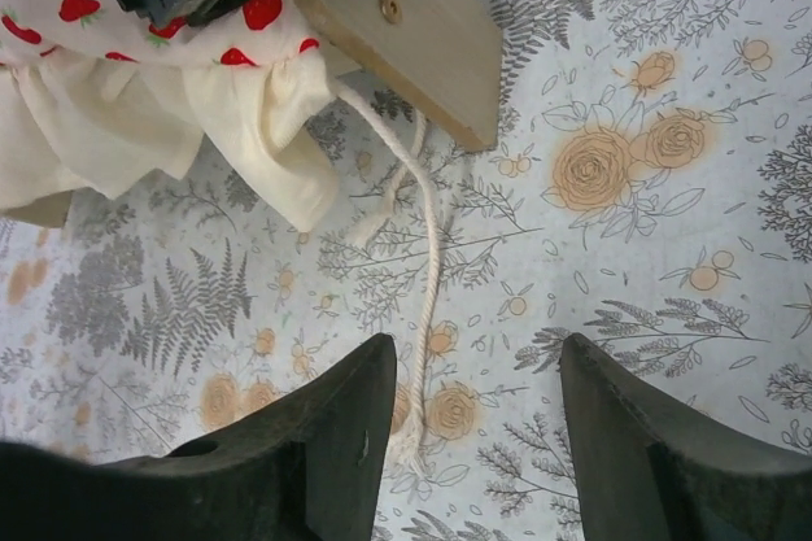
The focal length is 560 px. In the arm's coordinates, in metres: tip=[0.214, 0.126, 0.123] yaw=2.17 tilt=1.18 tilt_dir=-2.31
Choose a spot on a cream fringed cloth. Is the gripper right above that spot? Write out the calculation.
Cream fringed cloth: at (79, 96)
Where the gripper would land: (615, 375)
Error right in the picture ~ -0.208 m
Error up in the picture ~ 0.131 m
Picture right, in the arm's axes = (cos(yaw), sin(yaw)) = (cos(2.17), sin(2.17)) = (-0.564, 0.826)
Picture up, in the arm's axes = (-sin(yaw), cos(yaw)) = (-0.826, -0.564)
Move = error right * picture right + error up * picture up = -0.208 * (-0.564, 0.826) + 0.131 * (-0.826, -0.564) = (0.009, -0.246) m
Target = tip + move = (0.214, 0.126) + (0.009, -0.246) = (0.223, -0.120) m
Distance to move = sqrt(0.009**2 + (-0.246)**2) = 0.246 m
Lined up (within 0.02 m)? 0.246 >= 0.02, so no
